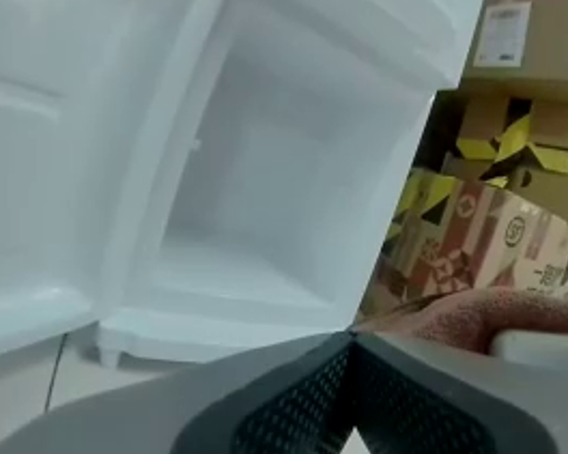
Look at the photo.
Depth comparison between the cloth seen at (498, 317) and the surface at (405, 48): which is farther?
surface at (405, 48)
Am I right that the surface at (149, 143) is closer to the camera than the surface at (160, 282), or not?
Yep
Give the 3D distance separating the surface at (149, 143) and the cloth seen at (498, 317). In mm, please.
262
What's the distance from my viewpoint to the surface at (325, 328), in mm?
417
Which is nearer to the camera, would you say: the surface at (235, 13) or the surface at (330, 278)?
surface at (235, 13)
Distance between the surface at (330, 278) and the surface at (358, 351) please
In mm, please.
329
